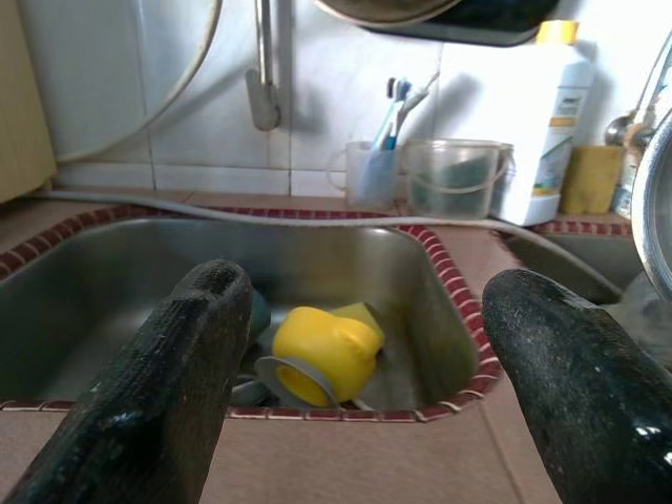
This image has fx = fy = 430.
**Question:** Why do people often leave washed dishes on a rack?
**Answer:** A rack lets water drip off and air move around the dishes so they dry.

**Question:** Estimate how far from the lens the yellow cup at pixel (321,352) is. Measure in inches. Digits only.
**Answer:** 15.4

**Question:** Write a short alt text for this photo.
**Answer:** A gripper's two dark fingers reach toward a metal sink with a yellow cup lying in it.

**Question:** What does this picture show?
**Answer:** It shows a metal sink edged with dark red tiles and holding a few items, with toothbrushes, a clear bucket and a white bottle behind it and two black gripper fingers in front.

